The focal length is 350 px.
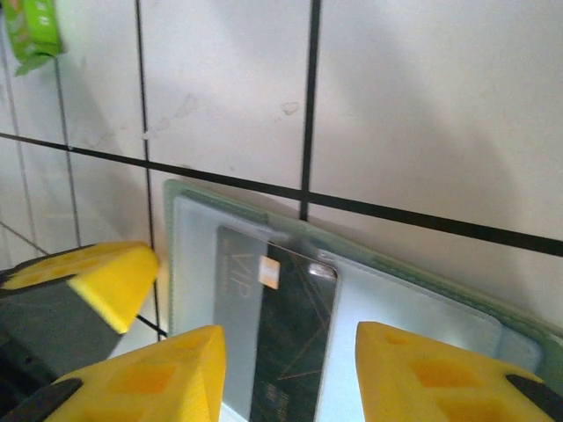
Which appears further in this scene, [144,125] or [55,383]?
[144,125]

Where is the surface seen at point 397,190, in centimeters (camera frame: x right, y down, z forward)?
(3.4, -0.7, 10.3)

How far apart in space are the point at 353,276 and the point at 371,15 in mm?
76

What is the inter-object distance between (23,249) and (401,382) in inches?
16.10

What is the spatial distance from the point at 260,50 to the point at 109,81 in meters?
0.11

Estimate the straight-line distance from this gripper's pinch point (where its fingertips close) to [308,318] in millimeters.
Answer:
30

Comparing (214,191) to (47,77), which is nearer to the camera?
(214,191)

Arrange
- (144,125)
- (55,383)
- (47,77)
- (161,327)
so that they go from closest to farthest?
(55,383)
(144,125)
(161,327)
(47,77)

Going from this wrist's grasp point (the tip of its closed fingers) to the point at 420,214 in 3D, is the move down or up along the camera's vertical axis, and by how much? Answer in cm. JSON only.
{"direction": "up", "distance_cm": 3.4}

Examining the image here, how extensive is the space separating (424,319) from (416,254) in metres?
0.02

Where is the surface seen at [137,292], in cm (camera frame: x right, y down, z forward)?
(-6.9, 3.7, 16.6)

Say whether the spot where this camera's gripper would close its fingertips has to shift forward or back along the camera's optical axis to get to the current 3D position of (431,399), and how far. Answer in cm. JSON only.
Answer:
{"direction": "back", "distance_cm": 3.7}

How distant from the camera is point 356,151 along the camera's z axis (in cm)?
10.8

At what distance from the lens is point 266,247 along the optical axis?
129mm

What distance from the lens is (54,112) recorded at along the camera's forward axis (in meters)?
0.24

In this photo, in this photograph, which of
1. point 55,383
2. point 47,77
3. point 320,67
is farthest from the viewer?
point 47,77

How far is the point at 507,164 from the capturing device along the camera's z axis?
0.08 metres

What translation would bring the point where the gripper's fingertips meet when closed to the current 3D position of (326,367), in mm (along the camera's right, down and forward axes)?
(14, 19, 27)

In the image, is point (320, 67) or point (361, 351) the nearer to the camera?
point (361, 351)

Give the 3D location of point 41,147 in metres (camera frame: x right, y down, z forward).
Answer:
(-0.187, -0.053, 0.268)

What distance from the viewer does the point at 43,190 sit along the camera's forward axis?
0.932 feet

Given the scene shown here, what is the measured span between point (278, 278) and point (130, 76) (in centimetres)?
12.9

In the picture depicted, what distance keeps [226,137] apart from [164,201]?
0.06 m

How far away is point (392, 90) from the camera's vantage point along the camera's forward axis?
0.321ft

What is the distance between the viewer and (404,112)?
9.7cm

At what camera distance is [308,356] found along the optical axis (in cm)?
12.6

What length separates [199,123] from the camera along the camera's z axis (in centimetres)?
15.0
